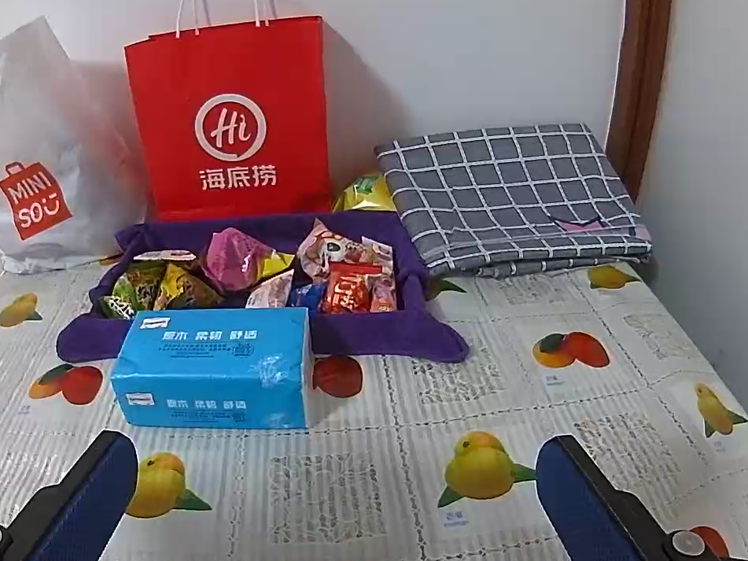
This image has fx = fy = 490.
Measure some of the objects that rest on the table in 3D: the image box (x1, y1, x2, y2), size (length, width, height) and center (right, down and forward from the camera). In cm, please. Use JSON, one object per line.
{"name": "blue tissue box", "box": [111, 308, 311, 429], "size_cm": [15.5, 7.6, 6.0], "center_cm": [-12.5, 7.5, 37.2]}

